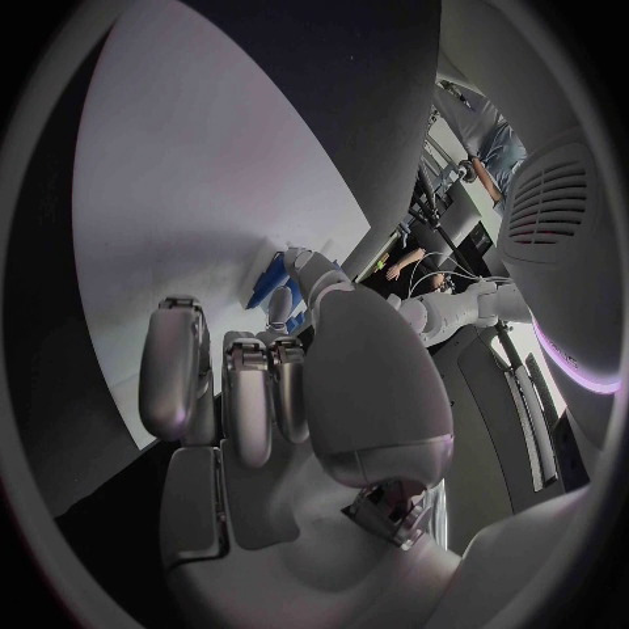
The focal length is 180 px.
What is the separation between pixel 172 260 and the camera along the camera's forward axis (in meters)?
0.072

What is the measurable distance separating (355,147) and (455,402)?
7.604 ft

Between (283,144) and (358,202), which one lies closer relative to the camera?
(283,144)

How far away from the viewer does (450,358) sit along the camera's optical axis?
2007 millimetres

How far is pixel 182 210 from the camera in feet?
0.199

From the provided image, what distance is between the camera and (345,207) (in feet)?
0.603

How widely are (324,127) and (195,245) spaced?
95mm

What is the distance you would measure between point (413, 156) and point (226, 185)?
307 mm

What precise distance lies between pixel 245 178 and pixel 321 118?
0.054 meters

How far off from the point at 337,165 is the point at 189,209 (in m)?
0.113

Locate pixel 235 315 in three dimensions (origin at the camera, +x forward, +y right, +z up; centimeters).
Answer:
(17.0, -7.7, -0.1)

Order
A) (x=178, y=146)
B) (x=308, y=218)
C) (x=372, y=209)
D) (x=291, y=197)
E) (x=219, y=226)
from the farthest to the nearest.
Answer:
(x=372, y=209), (x=308, y=218), (x=291, y=197), (x=219, y=226), (x=178, y=146)

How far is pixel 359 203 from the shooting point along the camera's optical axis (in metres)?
0.215

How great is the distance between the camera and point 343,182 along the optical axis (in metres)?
0.144

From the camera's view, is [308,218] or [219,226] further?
[308,218]

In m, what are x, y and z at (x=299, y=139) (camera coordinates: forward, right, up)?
(0.080, -0.006, 0.078)

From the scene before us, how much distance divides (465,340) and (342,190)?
2.812 metres

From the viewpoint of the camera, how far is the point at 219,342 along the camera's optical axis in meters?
0.180

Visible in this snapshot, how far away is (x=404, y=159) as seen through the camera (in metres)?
0.205

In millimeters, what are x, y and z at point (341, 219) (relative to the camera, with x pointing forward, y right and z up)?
(197, 37, 91)

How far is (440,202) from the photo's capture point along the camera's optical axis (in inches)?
42.81

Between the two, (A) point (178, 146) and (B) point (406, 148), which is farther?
(B) point (406, 148)

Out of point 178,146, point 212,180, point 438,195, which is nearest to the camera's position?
point 178,146
